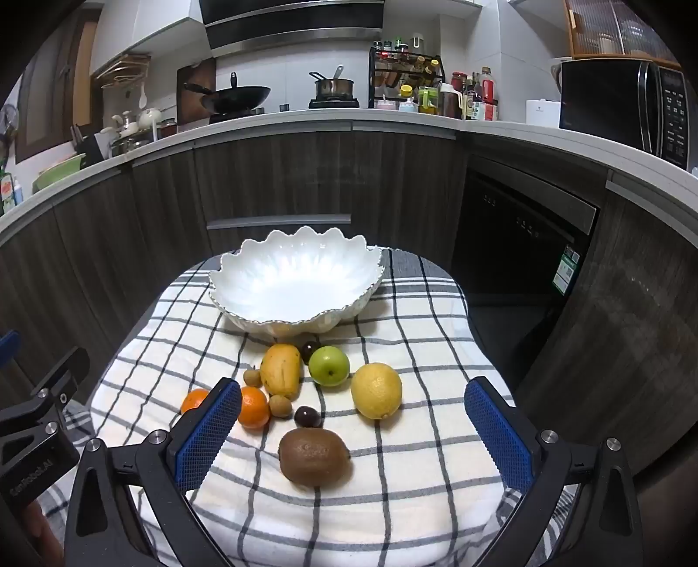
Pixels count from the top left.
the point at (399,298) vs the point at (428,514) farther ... the point at (399,298)
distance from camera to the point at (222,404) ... 0.087 m
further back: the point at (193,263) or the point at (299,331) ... the point at (193,263)
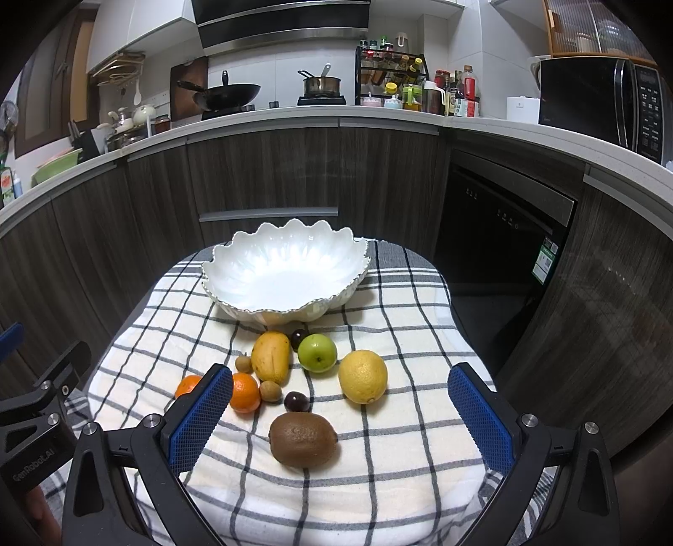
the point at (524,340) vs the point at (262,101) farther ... the point at (262,101)
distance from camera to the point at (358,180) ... 0.878 m
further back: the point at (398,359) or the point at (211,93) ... the point at (211,93)
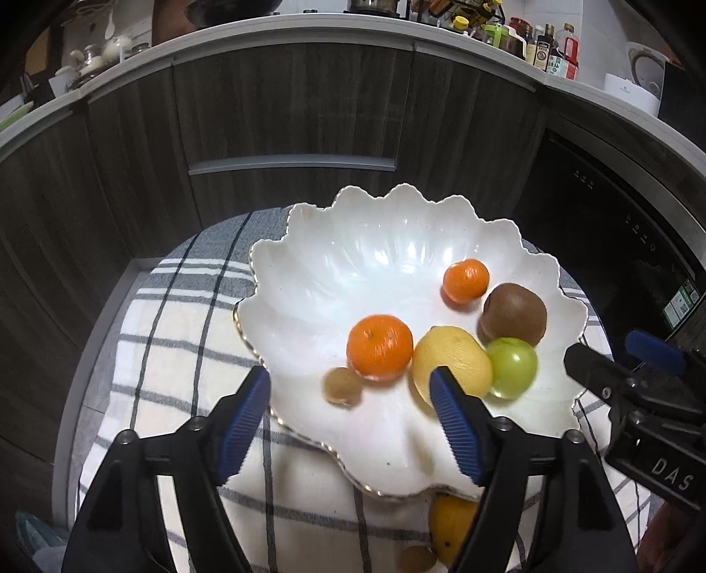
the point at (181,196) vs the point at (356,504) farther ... the point at (181,196)
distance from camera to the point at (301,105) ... 0.521 m
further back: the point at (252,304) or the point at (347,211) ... the point at (347,211)
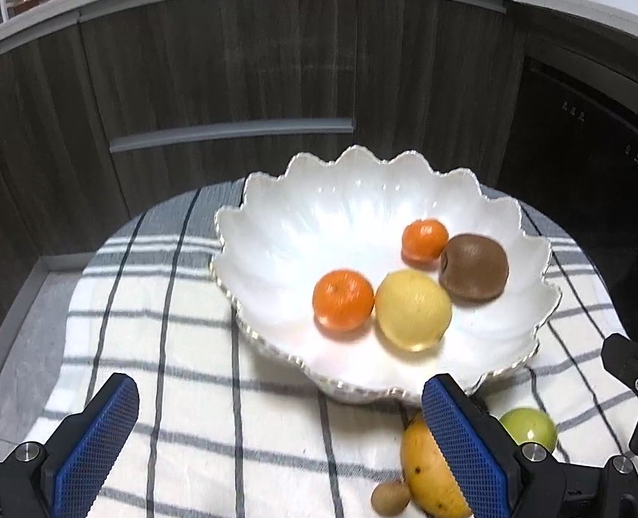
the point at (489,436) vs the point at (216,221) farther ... the point at (216,221)
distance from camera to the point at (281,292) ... 0.305 m
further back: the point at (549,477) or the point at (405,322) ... the point at (405,322)
